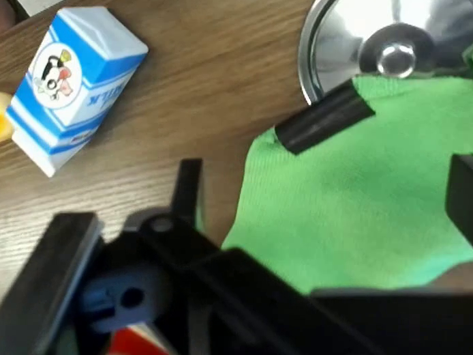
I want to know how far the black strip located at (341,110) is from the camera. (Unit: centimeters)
about 25cm
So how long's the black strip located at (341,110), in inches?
about 2in
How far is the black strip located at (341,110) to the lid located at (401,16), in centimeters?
about 5cm
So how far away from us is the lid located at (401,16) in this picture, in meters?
about 0.24m
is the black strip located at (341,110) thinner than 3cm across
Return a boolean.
true
